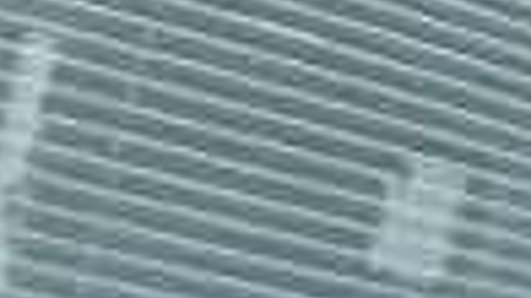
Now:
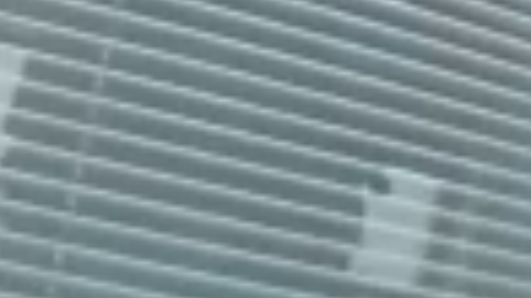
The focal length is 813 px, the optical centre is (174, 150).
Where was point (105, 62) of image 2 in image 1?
[145, 43]
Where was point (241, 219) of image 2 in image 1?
[273, 201]
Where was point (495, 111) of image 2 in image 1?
[528, 102]
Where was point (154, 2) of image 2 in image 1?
out of view
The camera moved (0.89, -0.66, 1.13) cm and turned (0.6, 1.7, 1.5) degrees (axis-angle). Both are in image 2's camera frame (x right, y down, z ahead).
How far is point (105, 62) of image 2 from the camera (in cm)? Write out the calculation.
Match in image 1: (145, 43)
Lens distortion: small
With the camera's turn undone = (145, 43) rotated by (-0.6, -1.7, -1.5) degrees = (118, 53)
Shift in x = 118 - 105 = 13 px
Pixels from centre = 118 - 174 = -56 px
Depth = (focal length × move right - pixels from centre × move ahead) / shift = (813 × 0.89 - (-56) × 1.13) / 13 = (723.57 - (-63.28)) / 13 = 786.85 / 13 = 60.5 cm
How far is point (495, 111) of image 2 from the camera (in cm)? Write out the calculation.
Match in image 1: (528, 102)
Lens distortion: too large to triangulate
Depth ≈ 66.5 cm
